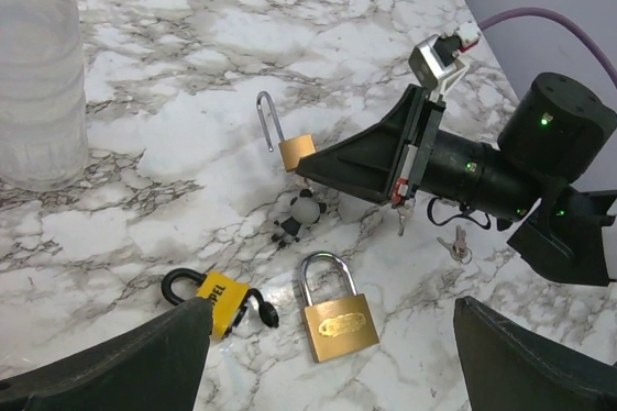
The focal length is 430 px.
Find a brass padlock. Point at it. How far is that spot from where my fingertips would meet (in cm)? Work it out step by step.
Where the fingertips would meet: at (330, 306), depth ≈ 14.9 cm
Brass padlock: at (340, 324), depth ≈ 39.3 cm
Forward = object depth − fingertip depth = 39.3 − 14.9 = 24.4 cm
Right of the fingertips ≈ -0.2 cm
Down from the fingertips ≈ 4.7 cm
Straight-line distance = √(forward² + right² + down²) = √(24.4² + (-0.2)² + 4.7²) = 24.8 cm
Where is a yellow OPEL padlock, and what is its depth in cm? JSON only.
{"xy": [228, 296], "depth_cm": 34.1}
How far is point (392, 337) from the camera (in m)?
0.434
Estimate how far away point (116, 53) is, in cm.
39.4
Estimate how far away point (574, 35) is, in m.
0.654
